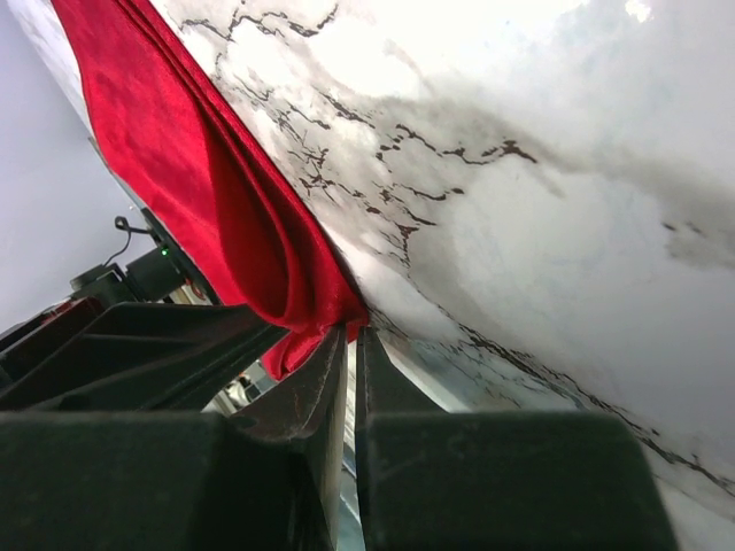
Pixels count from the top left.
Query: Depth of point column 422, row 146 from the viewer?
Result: Looks like 3 in.
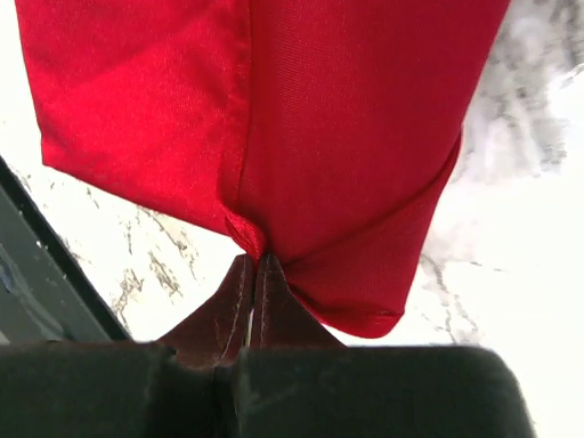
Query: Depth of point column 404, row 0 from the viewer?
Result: Looks like 4 in.
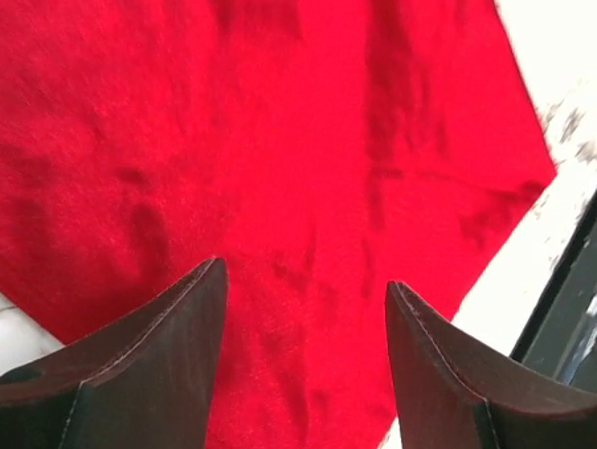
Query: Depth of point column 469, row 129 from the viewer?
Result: Looks like 10 in.
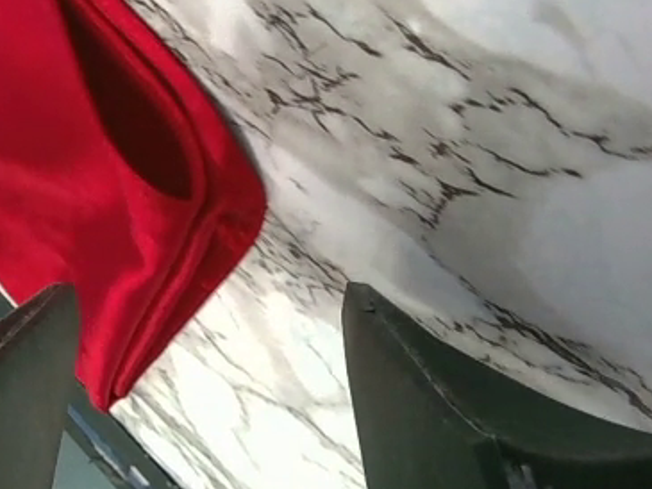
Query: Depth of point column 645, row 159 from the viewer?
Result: Looks like 4 in.
